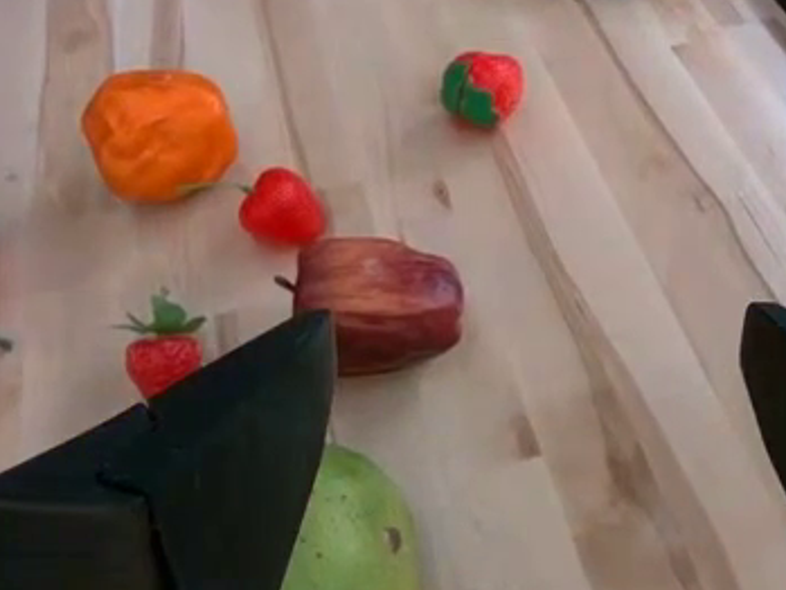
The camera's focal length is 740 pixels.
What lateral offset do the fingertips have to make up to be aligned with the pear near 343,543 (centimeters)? Left: 5.8 cm.
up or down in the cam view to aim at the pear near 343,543 Down.
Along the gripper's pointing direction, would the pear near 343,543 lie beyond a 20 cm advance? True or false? False.
